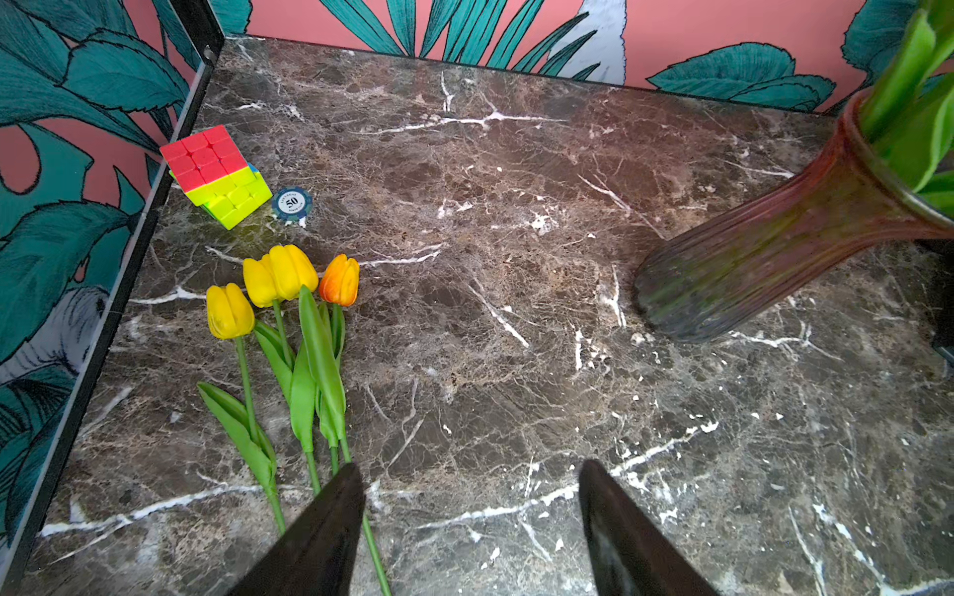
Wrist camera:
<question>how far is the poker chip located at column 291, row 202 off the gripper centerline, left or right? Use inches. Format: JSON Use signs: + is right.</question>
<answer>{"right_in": -7.4}</answer>
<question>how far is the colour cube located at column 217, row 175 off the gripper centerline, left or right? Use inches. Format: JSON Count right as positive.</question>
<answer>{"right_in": -8.7}</answer>
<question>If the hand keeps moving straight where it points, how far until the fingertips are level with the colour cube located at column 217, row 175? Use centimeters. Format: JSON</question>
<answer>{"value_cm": 24.4}</answer>
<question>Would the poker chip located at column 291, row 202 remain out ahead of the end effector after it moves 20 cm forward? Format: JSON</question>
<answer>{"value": true}</answer>
